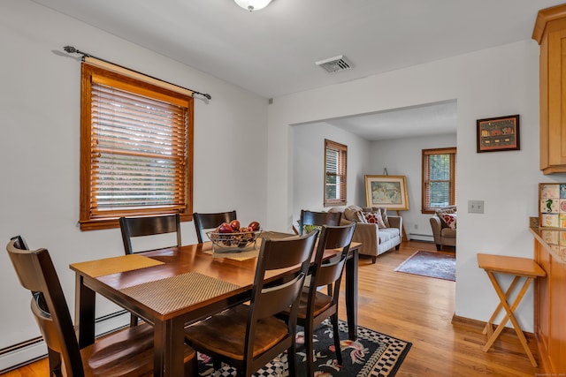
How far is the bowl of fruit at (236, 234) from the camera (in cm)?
181.3
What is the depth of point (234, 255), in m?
1.81
